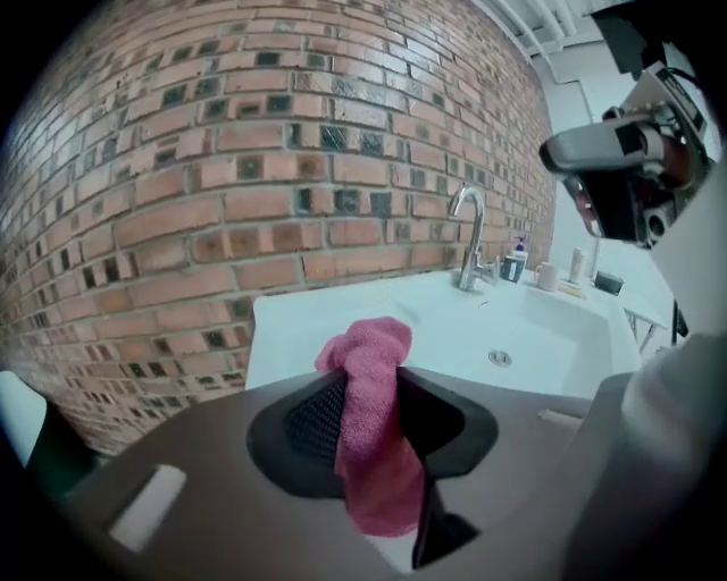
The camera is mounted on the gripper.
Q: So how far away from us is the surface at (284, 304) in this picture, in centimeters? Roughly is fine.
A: About 30 cm from the camera.
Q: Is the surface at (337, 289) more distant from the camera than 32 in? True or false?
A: false
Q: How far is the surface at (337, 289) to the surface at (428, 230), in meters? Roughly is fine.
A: approx 0.27 m
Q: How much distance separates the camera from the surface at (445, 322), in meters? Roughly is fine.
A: It's roughly 0.32 m from the lens.
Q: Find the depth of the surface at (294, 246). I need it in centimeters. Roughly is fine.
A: The surface at (294, 246) sits about 29 cm away.
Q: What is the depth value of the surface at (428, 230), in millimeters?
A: Depth: 404 mm.
